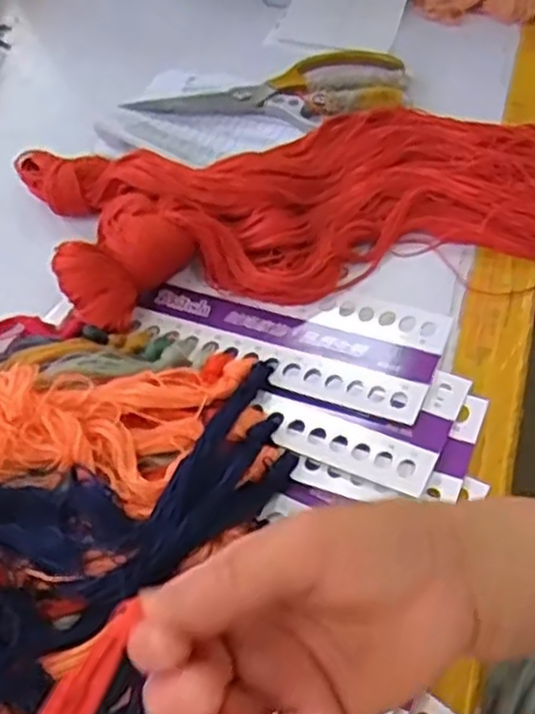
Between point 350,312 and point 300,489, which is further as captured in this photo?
point 350,312

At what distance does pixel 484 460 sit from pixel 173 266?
22.5cm

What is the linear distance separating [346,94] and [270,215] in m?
0.17

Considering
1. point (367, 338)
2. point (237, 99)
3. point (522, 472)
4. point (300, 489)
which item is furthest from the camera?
point (522, 472)

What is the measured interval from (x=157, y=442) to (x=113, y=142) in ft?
0.88

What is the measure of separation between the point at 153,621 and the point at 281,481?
18.7 cm

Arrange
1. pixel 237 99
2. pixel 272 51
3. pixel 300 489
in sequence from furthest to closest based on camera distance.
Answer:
pixel 272 51 → pixel 237 99 → pixel 300 489

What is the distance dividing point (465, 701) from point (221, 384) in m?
0.21

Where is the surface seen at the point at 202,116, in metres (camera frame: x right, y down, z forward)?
(-0.048, -0.189, 0.609)

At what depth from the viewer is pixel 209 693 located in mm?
224

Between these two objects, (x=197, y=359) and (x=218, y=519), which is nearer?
(x=218, y=519)

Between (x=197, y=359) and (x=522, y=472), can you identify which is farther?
(x=522, y=472)

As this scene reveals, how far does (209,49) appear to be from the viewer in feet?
2.29

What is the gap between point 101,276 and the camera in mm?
472

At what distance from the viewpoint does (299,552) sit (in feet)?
0.80

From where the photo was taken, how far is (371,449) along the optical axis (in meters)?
0.42

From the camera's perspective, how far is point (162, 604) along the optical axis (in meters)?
0.24

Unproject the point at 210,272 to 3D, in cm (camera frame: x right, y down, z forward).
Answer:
(-3.4, -5.5, 50.3)

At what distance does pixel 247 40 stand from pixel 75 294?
1.144 ft

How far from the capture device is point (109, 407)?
427 millimetres

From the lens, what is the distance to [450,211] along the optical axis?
49.7 cm

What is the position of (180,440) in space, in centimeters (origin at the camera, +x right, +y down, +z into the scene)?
(-4.4, 4.5, 42.3)

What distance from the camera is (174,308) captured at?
0.51 metres
